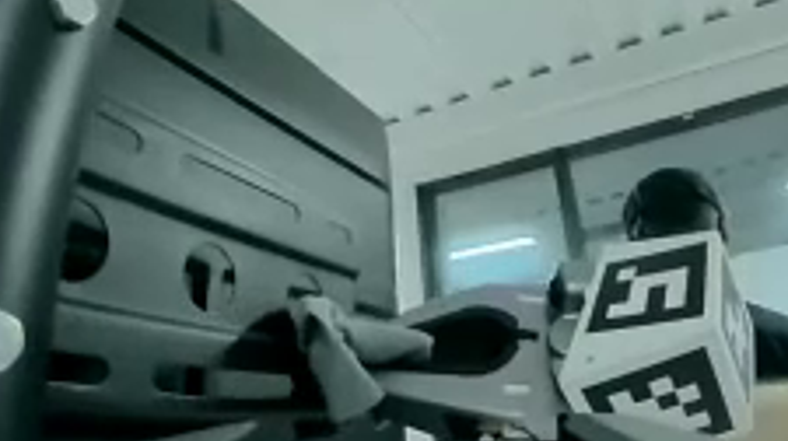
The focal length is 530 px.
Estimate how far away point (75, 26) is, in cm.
13.3
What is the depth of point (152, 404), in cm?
18.0
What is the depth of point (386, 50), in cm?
264.6
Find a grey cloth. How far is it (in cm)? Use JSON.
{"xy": [341, 344], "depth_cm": 26.3}
